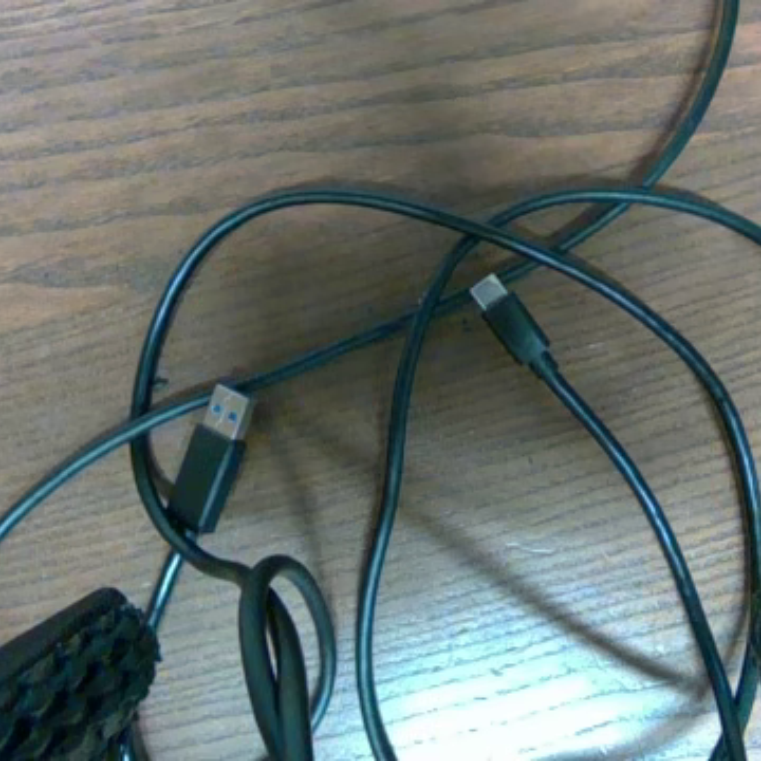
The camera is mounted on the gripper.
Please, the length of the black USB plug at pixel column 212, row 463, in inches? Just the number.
1.5
